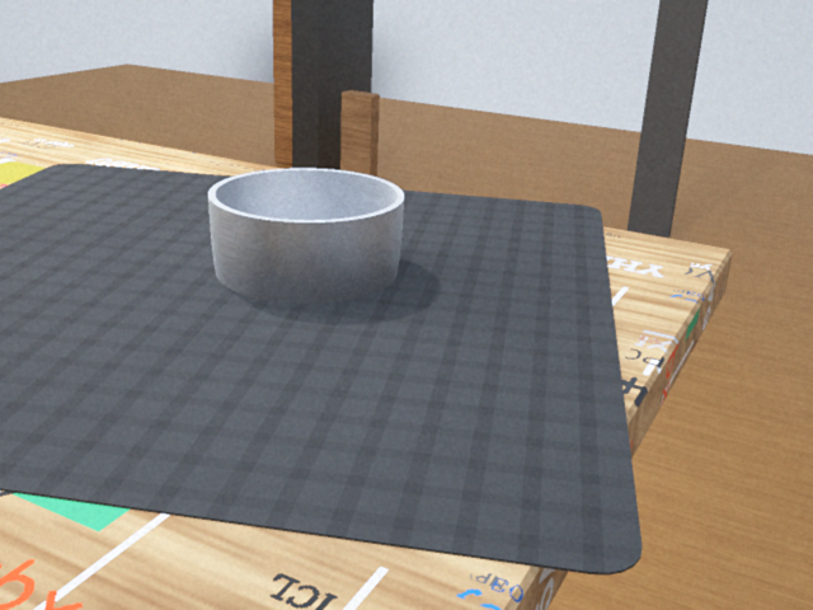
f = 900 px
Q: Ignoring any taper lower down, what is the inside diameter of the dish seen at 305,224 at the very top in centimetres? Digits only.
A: 9.0
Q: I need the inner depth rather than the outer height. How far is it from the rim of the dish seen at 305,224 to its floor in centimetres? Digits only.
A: 3.8
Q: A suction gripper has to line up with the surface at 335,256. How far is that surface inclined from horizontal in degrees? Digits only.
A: 88
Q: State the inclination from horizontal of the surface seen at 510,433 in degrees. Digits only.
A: 0
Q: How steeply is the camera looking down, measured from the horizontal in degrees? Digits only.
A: 23
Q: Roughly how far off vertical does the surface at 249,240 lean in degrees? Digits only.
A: 1
